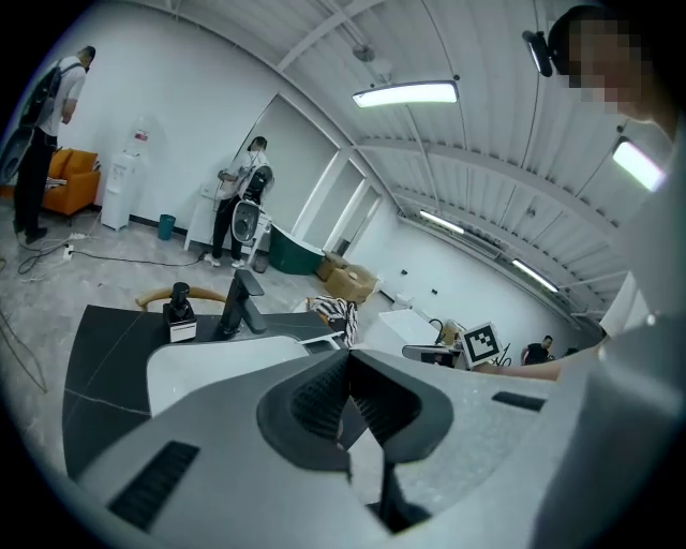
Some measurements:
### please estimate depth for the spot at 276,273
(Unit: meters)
2.4

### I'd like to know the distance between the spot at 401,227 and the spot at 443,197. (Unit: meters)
1.9

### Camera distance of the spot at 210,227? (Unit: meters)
1.6

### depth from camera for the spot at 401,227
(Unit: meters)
4.8

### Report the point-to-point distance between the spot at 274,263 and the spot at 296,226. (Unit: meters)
0.9

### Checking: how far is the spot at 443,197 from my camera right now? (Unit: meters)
2.9

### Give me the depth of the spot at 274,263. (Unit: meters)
2.6

